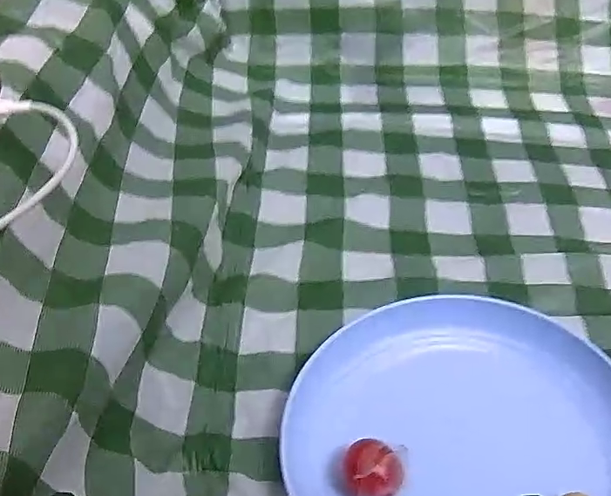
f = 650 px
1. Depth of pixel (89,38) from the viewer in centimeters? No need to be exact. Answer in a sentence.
Looking through the camera, pixel (89,38) is about 41 centimeters away.
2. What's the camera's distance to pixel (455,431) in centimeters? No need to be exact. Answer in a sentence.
The camera sees pixel (455,431) at a depth of 33 centimeters.
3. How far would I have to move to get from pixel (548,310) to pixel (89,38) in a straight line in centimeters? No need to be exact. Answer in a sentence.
Going straight from pixel (548,310) to pixel (89,38) covers 35 centimeters.
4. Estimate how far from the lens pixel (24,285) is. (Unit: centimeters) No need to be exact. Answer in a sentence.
The photo places pixel (24,285) at a depth of 28 centimeters.
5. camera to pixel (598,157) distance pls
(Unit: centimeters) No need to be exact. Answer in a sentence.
Looking through the camera, pixel (598,157) is about 53 centimeters away.
